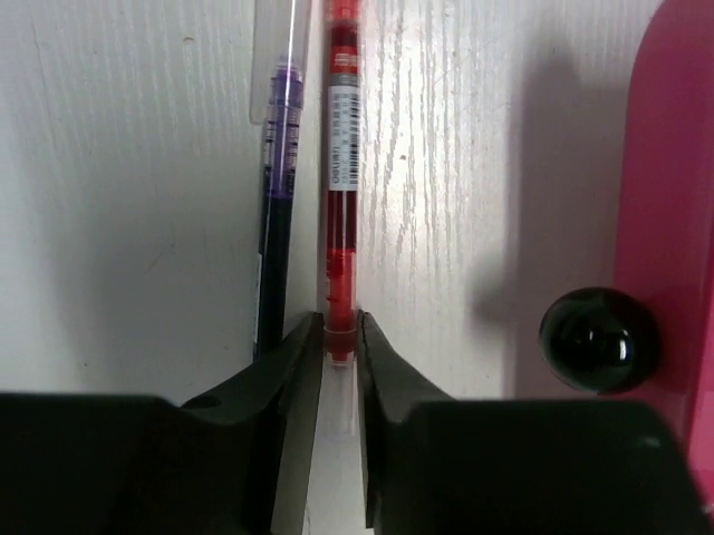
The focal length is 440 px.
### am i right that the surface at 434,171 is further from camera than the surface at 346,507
no

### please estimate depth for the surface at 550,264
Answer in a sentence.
In this image, the depth of the surface at 550,264 is roughly 0.156 m.

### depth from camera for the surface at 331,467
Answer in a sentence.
In this image, the depth of the surface at 331,467 is roughly 0.166 m.

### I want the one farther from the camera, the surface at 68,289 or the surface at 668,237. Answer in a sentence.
Between the surface at 68,289 and the surface at 668,237, the object deeper in the scene is the surface at 68,289.

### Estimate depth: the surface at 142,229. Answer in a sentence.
The estimated depth of the surface at 142,229 from the camera is 0.135 m.

